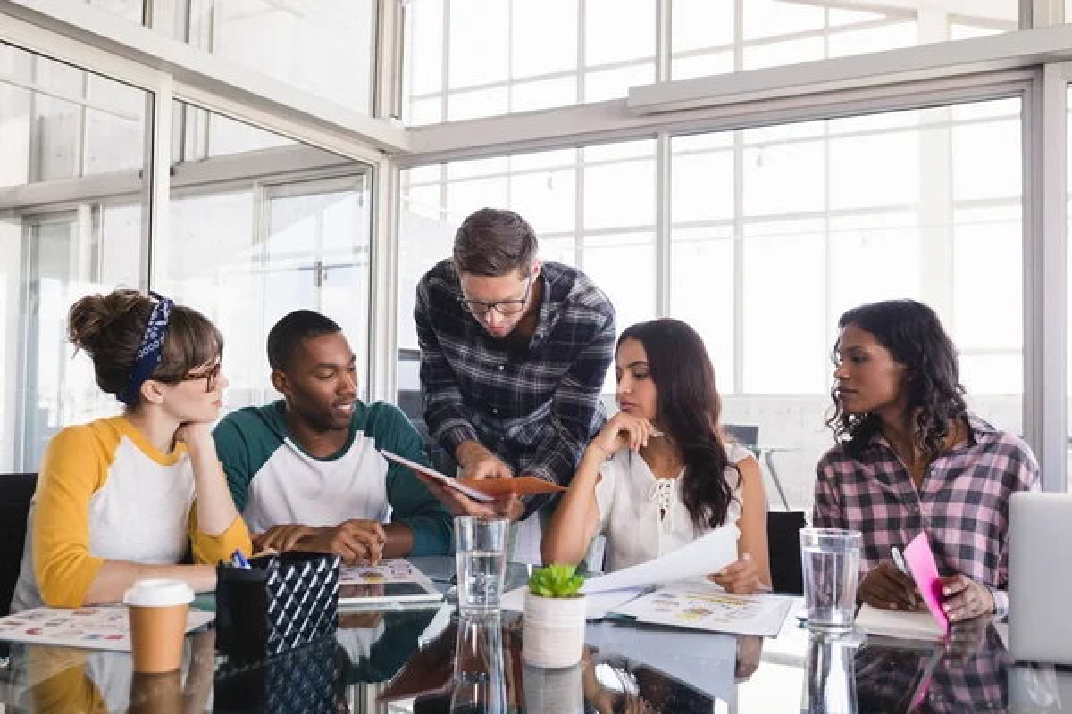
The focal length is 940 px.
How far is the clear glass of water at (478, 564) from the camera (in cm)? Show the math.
Endpoints: (482, 518), (482, 614)
True span ≈ 13.7 cm
Span in the image = 614 − 518 = 96 px
Distance = focal length × true span ÷ span in the image = 940 × 13.7 ÷ 96 = 134.1 cm
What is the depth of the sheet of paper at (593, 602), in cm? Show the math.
Endpoints: (500, 597), (631, 600)
True span ≈ 20.1 cm
Span in the image = √((631 − 500)² + (600 − 597)²) = 131 px
Distance = focal length × true span ÷ span in the image = 940 × 20.1 ÷ 131 = 144.2 cm
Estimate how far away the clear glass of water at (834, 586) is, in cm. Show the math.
Endpoints: (830, 528), (830, 631)
True span ≈ 13.6 cm
Span in the image = 631 − 528 = 103 px
Distance = focal length × true span ÷ span in the image = 940 × 13.6 ÷ 103 = 124.1 cm
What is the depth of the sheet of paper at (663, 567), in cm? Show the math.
Endpoints: (585, 593), (740, 532)
True span ≈ 26.2 cm
Span in the image = √((740 − 585)² + (593 − 532)²) = 167 px
Distance = focal length × true span ÷ span in the image = 940 × 26.2 ÷ 167 = 147.5 cm
